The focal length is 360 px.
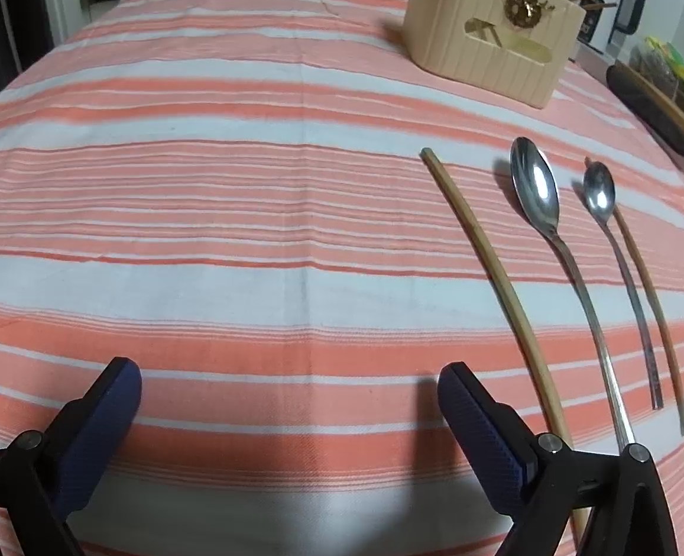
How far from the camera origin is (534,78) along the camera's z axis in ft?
0.944

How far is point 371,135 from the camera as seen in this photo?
206 mm

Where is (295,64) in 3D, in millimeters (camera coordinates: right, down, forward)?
(-32, -166, 249)

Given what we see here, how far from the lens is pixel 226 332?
12.0 centimetres

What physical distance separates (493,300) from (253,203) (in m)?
0.115

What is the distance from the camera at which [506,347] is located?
0.459ft

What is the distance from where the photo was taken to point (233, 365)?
0.114m

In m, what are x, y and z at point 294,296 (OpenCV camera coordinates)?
(-0.018, 0.007, 0.134)

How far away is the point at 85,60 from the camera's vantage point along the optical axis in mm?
227

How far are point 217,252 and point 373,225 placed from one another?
7.0cm

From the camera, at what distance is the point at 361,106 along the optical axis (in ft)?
0.740

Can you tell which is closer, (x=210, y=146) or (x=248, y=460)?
(x=248, y=460)

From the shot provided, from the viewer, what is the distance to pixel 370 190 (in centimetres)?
17.7

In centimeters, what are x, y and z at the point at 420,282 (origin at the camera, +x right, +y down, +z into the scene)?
(3.3, 0.2, 15.0)

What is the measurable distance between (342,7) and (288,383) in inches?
19.12

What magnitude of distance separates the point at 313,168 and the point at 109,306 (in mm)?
116

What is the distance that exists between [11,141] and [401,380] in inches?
10.52

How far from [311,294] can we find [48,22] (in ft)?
2.401

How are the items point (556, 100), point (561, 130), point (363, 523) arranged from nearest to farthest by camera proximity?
point (363, 523), point (561, 130), point (556, 100)

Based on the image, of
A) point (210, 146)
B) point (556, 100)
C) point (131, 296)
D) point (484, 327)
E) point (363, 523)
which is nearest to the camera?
point (363, 523)

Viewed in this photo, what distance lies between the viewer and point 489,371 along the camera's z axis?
5.19 inches

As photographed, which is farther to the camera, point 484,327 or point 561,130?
point 561,130

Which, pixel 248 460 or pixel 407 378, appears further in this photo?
pixel 407 378
